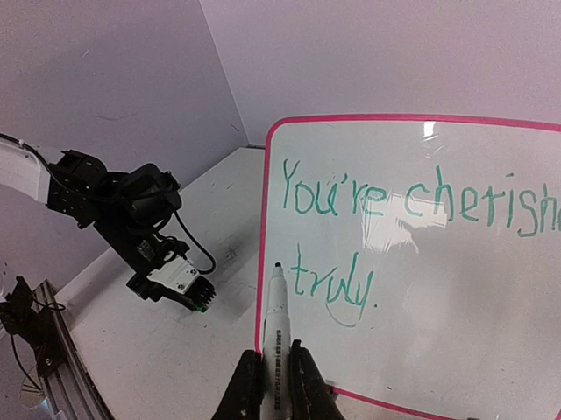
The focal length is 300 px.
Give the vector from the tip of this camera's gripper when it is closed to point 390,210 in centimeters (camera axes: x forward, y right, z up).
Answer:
(14.8, 9.6, 5.0)

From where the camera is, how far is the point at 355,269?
0.263 metres

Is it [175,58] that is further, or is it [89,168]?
[175,58]

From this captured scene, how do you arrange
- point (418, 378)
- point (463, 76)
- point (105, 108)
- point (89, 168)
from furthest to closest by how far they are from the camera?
1. point (105, 108)
2. point (463, 76)
3. point (89, 168)
4. point (418, 378)

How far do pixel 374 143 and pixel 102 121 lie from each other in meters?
0.669

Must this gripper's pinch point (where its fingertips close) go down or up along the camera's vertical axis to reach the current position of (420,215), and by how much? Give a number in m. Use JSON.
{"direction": "up", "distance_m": 0.046}

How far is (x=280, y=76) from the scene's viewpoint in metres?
0.756

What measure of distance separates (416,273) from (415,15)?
484 millimetres

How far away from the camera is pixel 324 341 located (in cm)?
28.4

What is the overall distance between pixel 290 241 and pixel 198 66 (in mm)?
727

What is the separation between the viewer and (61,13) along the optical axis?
0.484 meters

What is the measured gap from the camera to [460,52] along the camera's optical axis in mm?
428

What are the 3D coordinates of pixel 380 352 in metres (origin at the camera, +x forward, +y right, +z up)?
(0.252, 0.102, -0.136)

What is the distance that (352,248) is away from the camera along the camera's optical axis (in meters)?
0.264

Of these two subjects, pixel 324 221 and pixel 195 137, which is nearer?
pixel 324 221

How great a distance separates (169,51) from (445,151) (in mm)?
779

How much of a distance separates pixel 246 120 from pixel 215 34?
0.303 meters

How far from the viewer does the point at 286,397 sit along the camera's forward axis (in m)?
0.069

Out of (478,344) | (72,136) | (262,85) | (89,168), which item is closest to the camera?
(478,344)

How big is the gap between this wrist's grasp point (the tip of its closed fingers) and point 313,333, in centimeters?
21.5

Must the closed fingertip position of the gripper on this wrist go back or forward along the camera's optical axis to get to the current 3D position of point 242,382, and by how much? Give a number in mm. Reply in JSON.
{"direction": "back", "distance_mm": 22}

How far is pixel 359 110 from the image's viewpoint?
66.8 centimetres

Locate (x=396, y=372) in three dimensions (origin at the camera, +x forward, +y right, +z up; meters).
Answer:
(0.242, 0.117, -0.155)

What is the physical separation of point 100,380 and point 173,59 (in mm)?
792

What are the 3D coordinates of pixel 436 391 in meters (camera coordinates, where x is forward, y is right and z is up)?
(0.219, 0.152, -0.171)

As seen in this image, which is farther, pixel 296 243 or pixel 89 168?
pixel 89 168

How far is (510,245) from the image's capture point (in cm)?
18.4
